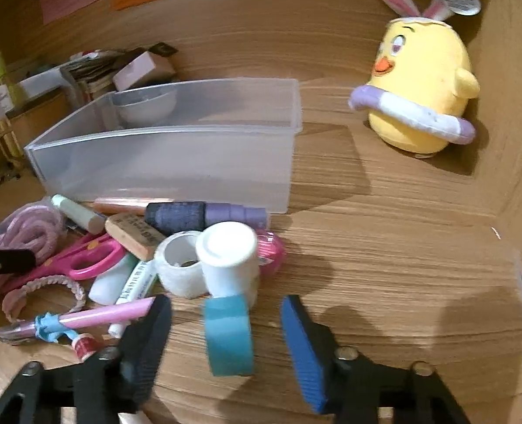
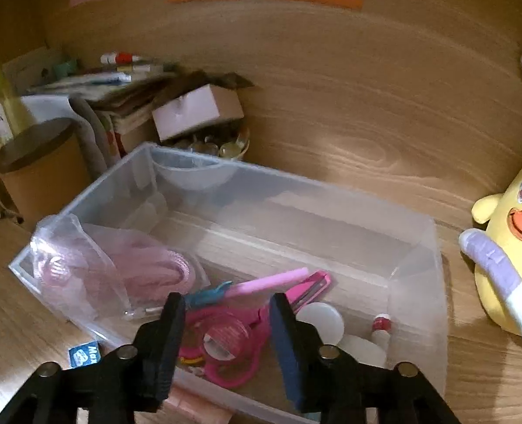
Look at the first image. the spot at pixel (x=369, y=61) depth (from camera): 34.1 centimetres
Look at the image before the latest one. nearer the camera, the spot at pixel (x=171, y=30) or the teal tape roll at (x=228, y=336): the teal tape roll at (x=228, y=336)
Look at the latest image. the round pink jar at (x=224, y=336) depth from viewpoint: 15.4 centimetres
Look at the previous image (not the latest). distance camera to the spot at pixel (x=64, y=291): 15.2 centimetres
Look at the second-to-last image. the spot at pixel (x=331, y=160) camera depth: 28.1 centimetres
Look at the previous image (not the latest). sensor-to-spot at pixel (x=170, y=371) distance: 11.6 centimetres
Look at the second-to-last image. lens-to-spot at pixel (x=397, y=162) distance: 28.0 centimetres
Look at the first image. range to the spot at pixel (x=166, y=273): 14.2 centimetres
